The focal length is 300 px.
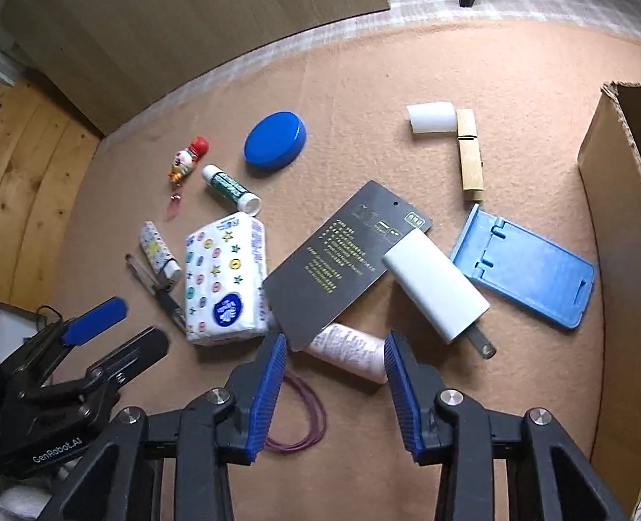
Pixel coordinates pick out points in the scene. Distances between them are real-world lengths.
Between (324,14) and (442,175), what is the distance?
9.51 inches

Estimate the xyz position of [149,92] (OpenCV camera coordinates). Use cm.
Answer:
(-26.8, -25.8, 36.6)

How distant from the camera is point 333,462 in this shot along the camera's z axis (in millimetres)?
140

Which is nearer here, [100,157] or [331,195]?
[331,195]

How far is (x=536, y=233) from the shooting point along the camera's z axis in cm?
12.5

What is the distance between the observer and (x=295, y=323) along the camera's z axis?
15.3 centimetres

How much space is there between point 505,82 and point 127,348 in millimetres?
285

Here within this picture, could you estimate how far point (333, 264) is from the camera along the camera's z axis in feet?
0.55

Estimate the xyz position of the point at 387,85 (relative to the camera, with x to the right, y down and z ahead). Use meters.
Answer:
(0.048, -0.130, 0.195)

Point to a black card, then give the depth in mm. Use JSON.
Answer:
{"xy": [346, 258], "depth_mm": 168}

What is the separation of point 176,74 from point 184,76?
0.01m

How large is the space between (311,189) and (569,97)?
7.71 inches

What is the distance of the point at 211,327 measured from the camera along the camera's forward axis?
164mm

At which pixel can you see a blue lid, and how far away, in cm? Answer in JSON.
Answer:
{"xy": [276, 140], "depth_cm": 20.6}

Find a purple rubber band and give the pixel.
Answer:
[300,417]

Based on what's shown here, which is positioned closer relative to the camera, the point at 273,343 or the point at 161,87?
the point at 273,343

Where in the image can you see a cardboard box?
[629,239]

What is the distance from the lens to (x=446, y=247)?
148 millimetres

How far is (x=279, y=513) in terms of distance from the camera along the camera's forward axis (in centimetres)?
14.1

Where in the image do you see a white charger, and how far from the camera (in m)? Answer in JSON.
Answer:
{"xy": [436, 292], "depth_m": 0.113}

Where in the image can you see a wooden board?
[194, 1]

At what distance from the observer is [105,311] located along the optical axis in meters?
0.19

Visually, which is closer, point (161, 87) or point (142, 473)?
point (142, 473)
